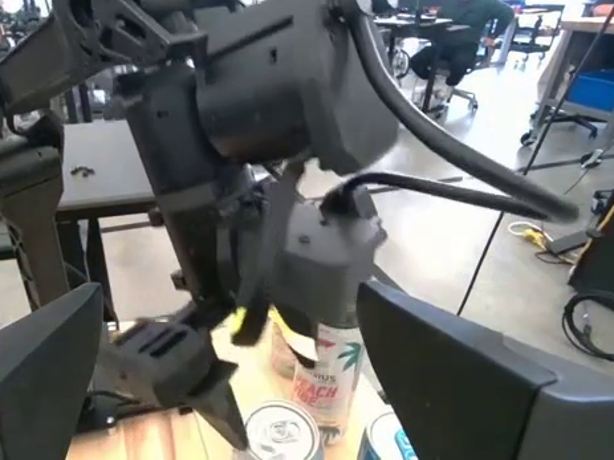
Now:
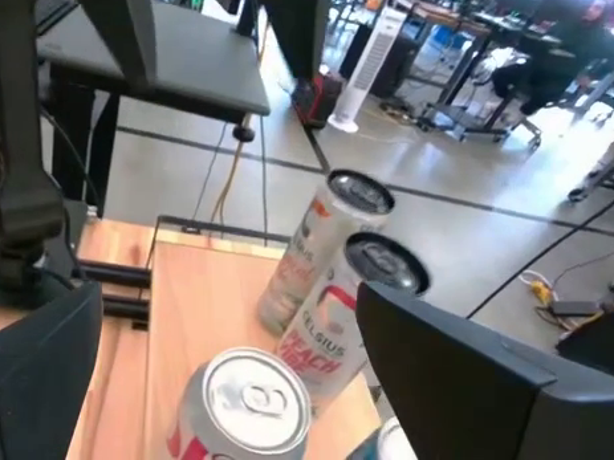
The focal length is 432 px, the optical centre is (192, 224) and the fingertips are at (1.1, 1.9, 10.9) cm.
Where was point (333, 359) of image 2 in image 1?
[331, 386]
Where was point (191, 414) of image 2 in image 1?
[240, 456]
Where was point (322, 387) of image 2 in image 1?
[332, 409]
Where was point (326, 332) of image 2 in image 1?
[320, 368]
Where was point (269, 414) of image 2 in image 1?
[291, 441]
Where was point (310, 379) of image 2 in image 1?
[322, 405]
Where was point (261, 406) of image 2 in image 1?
[283, 437]
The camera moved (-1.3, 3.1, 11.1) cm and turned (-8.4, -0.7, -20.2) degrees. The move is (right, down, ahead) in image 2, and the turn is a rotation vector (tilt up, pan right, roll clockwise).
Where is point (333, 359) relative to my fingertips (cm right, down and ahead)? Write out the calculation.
Match in image 1: (331, 386)
Lens distortion: small
With the camera's turn undone = (331, 386) rotated by (8.4, 0.7, 20.2) degrees = (279, 355)
Disparity in x = 279 − 333 = -54 px
Pixels from centre = 279 − 192 = 87 px
Depth = (focal length × move right − pixels from centre × move ahead) ÷ disparity = (432 × (-1.3) − 87 × 11.1) ÷ (-54) = (-561.6 − 965.7) ÷ (-54) = -1527.3 ÷ (-54) = 28.3 cm
Right of the camera ≈ 9.3 cm
Down from the camera ≈ 9.0 cm
From the fingertips = (right, down, depth) − fingertips = (9.3, 9.0, 28.3) − (1.1, 1.9, 10.9) = (8.2, 7.1, 17.4) cm
Between the fingers? no
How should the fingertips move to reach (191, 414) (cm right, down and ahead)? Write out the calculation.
Match in image 1: (240, 456)
Lens distortion: small, but the parallax is too slight for a reliable depth
Estimated depth ≈ 20.6 cm
Right of the camera = (x − centre x) × depth ÷ focal length = (191 − 192) × 20.6 ÷ 432 = 0.0 cm
Down from the camera = (y − centre y) × depth ÷ focal length = (414 − 224) × 20.6 ÷ 432 = 9.1 cm
From the fingertips = (right, down, depth) − fingertips = (0.0, 9.1, 20.6) − (1.1, 1.9, 10.9) = (-1.1, 7.2, 9.7) cm
Between the fingers? no
